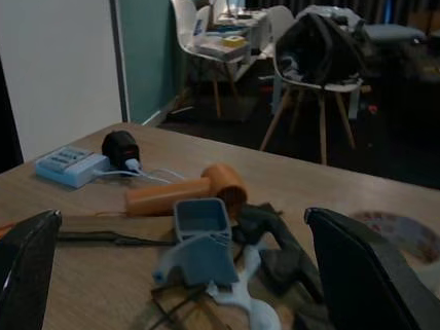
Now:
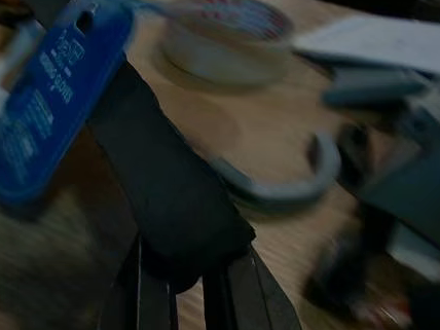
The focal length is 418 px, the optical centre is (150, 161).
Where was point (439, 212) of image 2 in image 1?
out of view
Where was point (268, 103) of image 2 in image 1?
hidden
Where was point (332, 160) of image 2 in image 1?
out of view
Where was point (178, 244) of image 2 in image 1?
out of view
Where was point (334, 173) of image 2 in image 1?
out of view
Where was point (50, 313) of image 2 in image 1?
out of view
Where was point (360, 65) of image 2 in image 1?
out of view
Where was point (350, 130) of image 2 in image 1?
out of view
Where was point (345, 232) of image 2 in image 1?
out of view
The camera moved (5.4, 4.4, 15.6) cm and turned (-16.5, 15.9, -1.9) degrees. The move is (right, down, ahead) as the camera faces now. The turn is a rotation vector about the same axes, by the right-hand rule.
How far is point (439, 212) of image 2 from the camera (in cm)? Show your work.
In image 1: out of view, so can't triangulate
Depth by eye ≈ 13.4 cm
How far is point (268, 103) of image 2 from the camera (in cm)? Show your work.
In image 1: hidden, so can't triangulate
Depth by eye ≈ 23.2 cm
